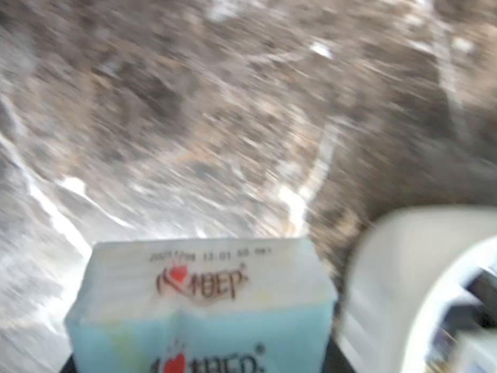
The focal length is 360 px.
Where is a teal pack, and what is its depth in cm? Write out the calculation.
Position in the image: (200, 321)
Opposite edges: (73, 350), (324, 350)
Size in pixels = 324 - 73 = 251 px
Real size ~ 4.6 cm
Depth = focal length * real size / size in pixels = 360 * 4.6 / 251 = 6.6 cm
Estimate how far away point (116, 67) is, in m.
0.165
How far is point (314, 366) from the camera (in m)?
0.068
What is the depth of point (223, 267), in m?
0.070
